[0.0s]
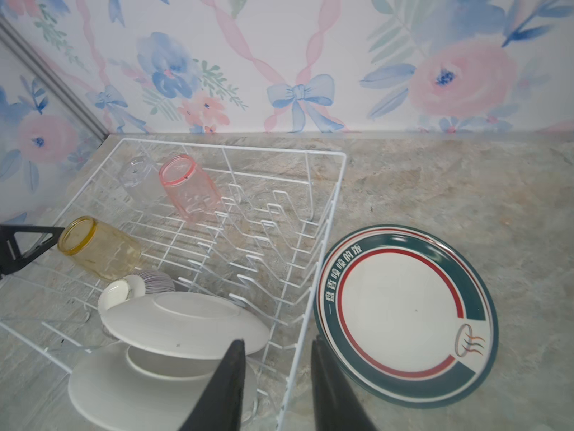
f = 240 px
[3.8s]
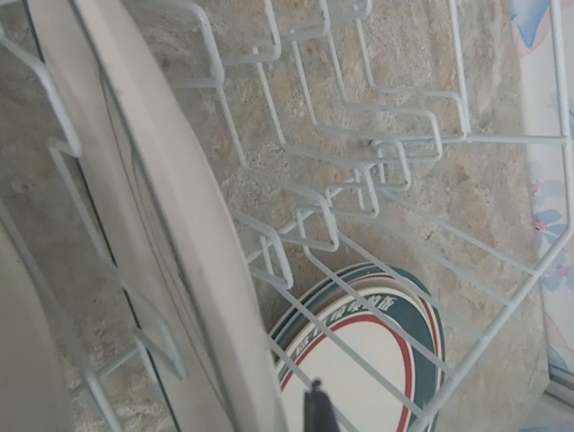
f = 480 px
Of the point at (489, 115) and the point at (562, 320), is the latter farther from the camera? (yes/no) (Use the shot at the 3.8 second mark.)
yes
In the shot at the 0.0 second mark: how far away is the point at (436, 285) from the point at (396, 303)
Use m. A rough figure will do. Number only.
0.05
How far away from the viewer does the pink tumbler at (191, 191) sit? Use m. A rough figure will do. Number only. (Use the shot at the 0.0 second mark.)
0.39
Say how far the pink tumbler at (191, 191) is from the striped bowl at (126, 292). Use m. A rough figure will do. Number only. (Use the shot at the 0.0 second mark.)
0.16
